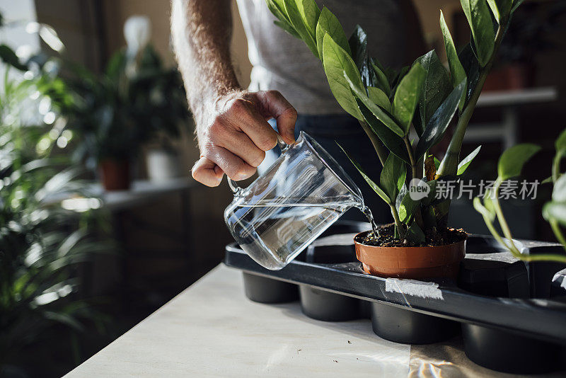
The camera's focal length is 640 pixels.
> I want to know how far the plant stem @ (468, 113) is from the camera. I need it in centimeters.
About 61.4 centimeters.
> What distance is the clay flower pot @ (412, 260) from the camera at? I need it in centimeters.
Its depth is about 61.2 centimeters.
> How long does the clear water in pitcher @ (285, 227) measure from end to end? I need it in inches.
About 5.6 inches.
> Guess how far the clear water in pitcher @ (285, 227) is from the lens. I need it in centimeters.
Depth: 66.3 centimeters.
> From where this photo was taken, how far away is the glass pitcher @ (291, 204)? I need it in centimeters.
Its depth is about 66.0 centimeters.
